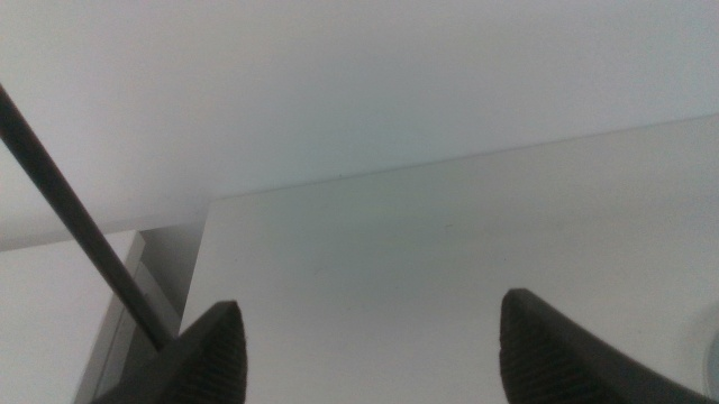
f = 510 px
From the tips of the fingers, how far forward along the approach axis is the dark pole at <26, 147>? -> 9.1 inches along the approach axis.
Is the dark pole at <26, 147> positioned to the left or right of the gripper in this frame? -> Should be left.
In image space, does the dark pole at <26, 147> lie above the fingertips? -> Yes.
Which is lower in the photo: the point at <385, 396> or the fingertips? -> In the photo, the point at <385, 396> appears lower than the fingertips.
